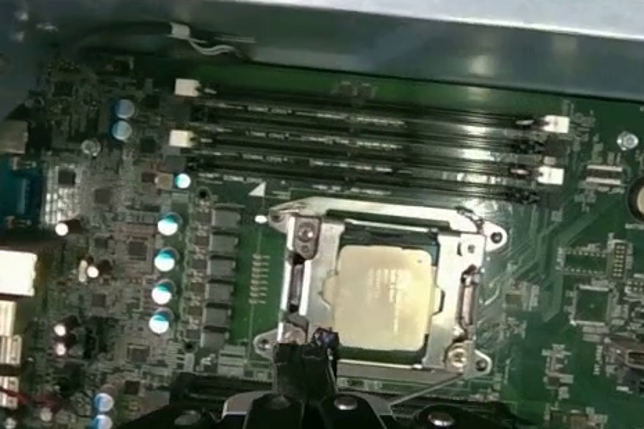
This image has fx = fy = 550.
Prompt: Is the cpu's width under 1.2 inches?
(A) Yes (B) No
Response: (B) No

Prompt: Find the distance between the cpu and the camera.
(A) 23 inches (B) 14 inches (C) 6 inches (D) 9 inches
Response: (D) 9 inches

